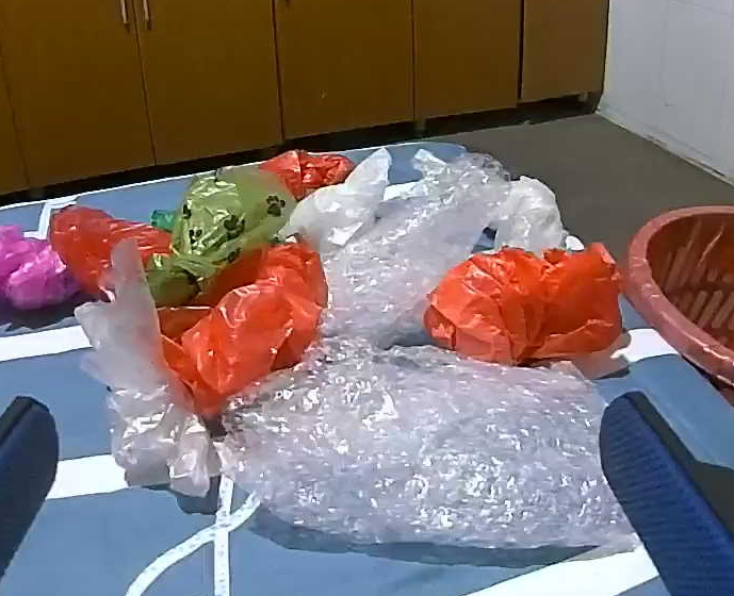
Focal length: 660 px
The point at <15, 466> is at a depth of 9.0 centimeters.
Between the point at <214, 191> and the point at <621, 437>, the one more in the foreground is the point at <621, 437>.
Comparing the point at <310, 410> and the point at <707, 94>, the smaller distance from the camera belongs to the point at <310, 410>.
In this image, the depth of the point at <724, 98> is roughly 164.2 centimeters.
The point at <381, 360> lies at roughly 34.6 centimeters from the camera.
